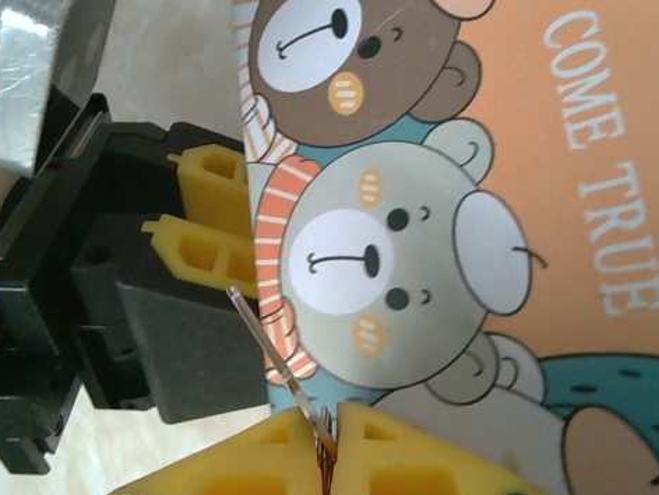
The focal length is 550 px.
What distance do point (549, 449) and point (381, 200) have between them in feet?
0.156

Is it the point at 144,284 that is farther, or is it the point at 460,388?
the point at 144,284

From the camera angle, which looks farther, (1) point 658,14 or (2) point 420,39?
(2) point 420,39

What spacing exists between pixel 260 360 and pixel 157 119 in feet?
0.539

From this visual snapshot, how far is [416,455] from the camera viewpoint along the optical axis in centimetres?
7.4

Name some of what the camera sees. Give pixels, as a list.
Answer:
- key (263, 334)

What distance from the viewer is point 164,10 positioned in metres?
0.264

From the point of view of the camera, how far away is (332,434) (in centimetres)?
8.3

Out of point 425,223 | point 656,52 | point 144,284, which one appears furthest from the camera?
point 144,284

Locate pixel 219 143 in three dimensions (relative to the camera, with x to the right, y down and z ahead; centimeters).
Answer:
(-3.4, -3.2, 16.6)

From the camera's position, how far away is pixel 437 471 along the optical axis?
0.235 ft

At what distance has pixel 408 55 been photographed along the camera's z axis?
0.316 feet

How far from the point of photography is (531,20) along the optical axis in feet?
0.275

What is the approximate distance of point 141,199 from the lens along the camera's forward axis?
0.522 feet

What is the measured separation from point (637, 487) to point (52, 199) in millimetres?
131

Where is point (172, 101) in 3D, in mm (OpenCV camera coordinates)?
(-74, -69, 254)

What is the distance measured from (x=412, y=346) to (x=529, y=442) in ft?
0.076

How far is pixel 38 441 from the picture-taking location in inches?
5.54
